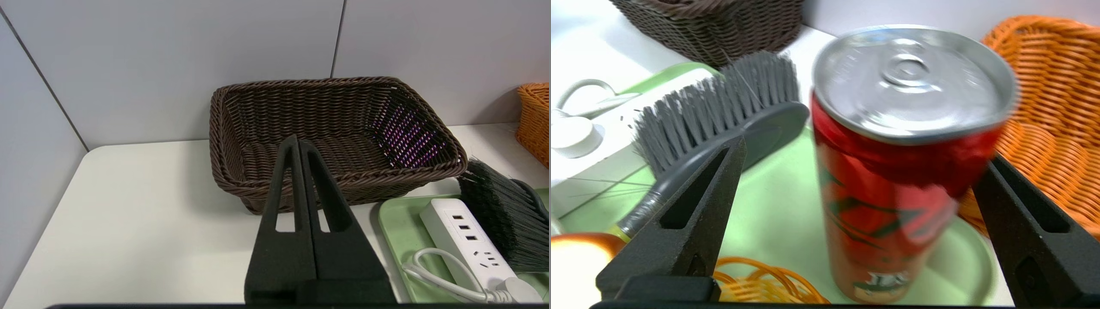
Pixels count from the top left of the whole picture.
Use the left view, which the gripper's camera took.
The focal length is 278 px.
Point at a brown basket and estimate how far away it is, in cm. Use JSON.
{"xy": [334, 129], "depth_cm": 46.9}
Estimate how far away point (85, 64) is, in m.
0.368
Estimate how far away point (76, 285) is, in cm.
30.5
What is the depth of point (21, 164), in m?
0.329
